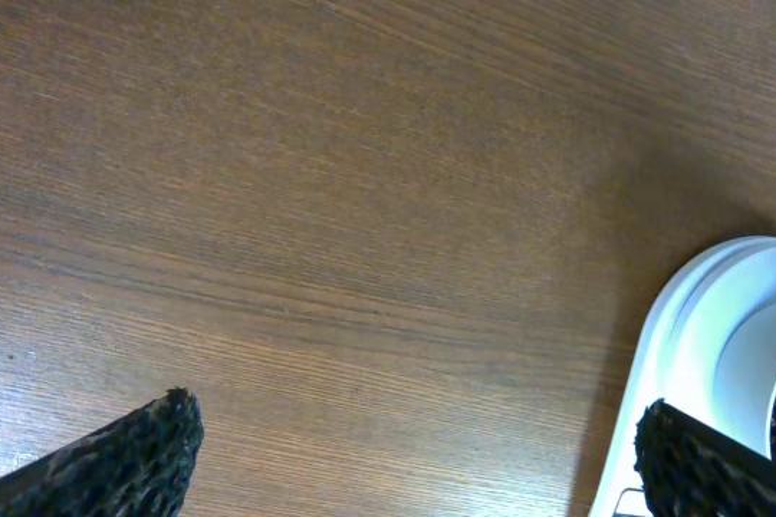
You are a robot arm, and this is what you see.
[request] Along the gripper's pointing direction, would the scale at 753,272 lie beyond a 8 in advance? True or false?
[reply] false
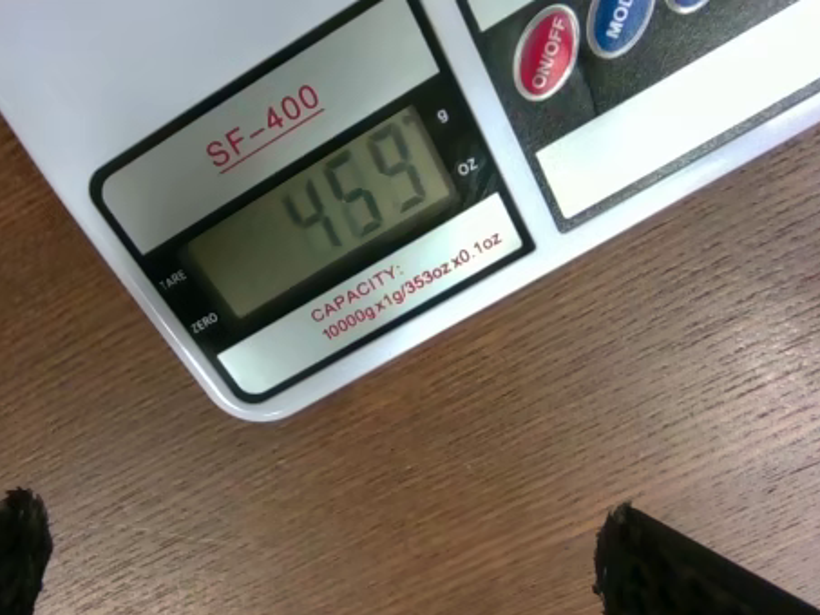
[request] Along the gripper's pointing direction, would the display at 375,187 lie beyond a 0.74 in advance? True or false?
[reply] true
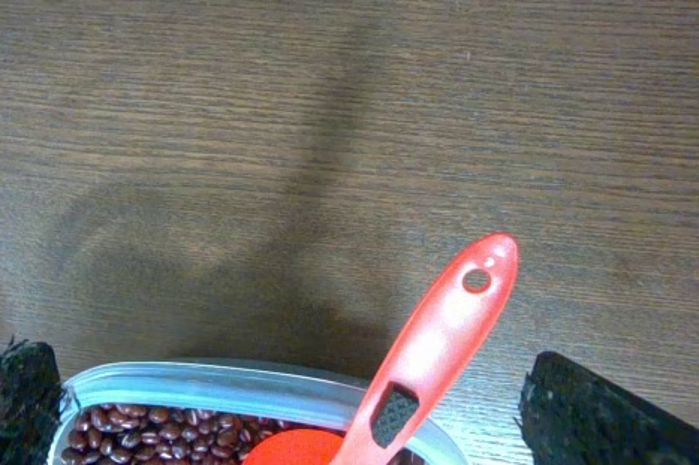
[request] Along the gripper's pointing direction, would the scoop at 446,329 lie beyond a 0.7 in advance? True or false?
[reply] true
